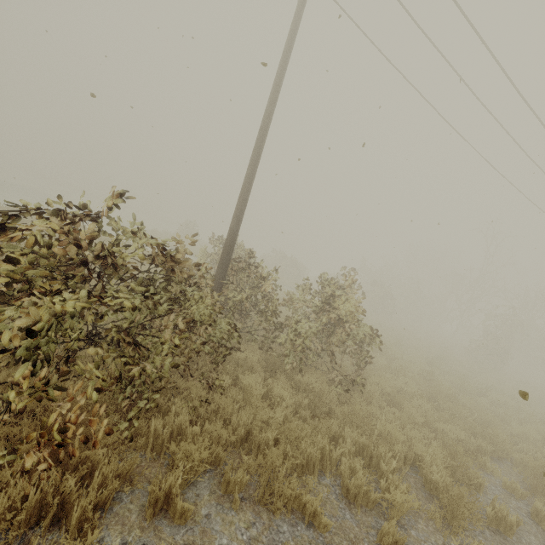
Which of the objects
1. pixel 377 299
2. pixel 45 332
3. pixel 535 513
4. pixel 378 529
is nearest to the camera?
pixel 45 332

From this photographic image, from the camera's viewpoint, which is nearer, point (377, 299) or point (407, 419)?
point (407, 419)

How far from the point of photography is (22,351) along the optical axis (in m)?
2.05

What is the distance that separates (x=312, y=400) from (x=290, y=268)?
84.9 ft

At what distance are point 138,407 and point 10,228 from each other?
2.80m

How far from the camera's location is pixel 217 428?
3773 mm

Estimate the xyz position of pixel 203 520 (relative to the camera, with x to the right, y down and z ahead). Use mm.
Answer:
(-723, 2617, 2873)

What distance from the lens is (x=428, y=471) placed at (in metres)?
4.65

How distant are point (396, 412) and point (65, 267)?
7401 millimetres

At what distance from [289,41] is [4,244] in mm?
7973

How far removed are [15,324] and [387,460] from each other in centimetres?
550

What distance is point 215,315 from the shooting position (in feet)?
16.6

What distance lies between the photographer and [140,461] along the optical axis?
10.9 ft

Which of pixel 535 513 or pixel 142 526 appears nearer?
pixel 142 526

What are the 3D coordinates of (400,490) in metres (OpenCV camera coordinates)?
(1.89, 3.21, 4.02)

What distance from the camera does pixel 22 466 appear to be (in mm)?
2439

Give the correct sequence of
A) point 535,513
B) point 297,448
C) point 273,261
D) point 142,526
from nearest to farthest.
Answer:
point 142,526 → point 297,448 → point 535,513 → point 273,261

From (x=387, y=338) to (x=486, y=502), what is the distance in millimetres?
11820

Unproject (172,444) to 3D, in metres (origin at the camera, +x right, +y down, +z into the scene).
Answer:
(-1.14, 1.96, 3.11)

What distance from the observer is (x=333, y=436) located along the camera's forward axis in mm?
5188

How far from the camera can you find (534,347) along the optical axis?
87.6ft

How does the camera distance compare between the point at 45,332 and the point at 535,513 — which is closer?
the point at 45,332
